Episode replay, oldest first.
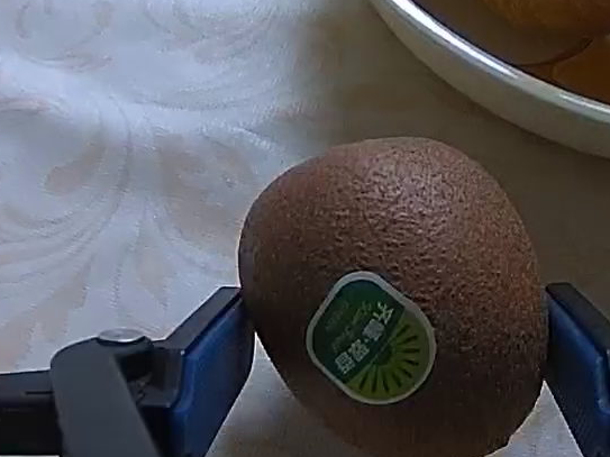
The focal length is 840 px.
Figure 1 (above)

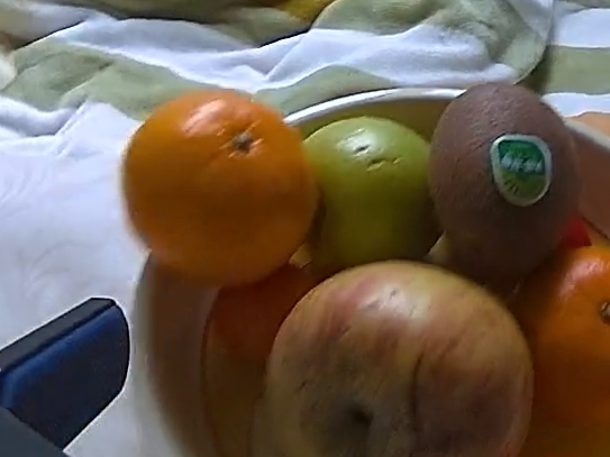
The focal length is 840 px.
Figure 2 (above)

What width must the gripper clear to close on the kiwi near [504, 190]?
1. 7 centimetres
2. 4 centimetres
2. 4 centimetres
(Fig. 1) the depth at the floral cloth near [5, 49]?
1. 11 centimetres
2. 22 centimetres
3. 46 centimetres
2. 22 centimetres
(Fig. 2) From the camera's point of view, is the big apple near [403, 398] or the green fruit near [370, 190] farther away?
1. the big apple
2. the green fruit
2. the green fruit
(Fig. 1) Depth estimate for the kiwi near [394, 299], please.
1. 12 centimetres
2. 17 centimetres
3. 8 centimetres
1. 12 centimetres
